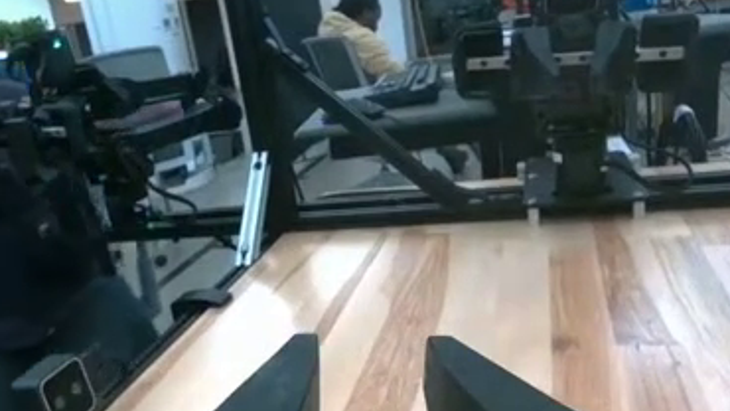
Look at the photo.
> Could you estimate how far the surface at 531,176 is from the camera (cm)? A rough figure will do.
82 centimeters
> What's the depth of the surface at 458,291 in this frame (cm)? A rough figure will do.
59 centimeters
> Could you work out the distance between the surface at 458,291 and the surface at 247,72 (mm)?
376 millimeters
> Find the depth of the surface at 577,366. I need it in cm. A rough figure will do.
44 centimeters
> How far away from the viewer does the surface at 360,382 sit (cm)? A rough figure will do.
46 centimeters
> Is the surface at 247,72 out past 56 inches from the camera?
no
